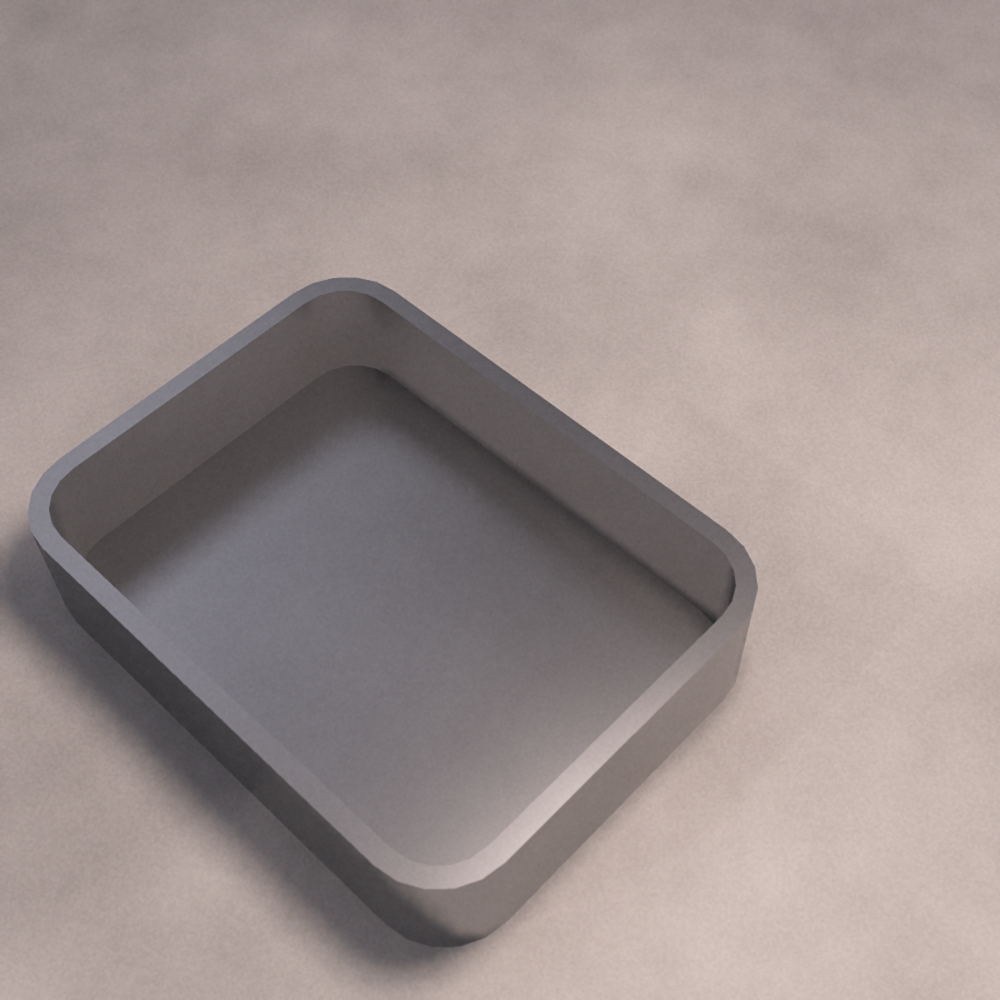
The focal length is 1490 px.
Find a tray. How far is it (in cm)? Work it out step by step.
Pixel: (398, 599)
Edge pixels: (188, 367), (627, 796)
Apparent size = √((627 − 188)² + (796 − 367)²) = 614 px
Actual size ≈ 12.5 cm
Distance = focal length × actual size ÷ apparent size = 1490 × 12.5 ÷ 614 = 30.3 cm
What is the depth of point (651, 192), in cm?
37.8
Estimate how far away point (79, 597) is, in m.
0.286
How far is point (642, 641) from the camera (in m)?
0.297
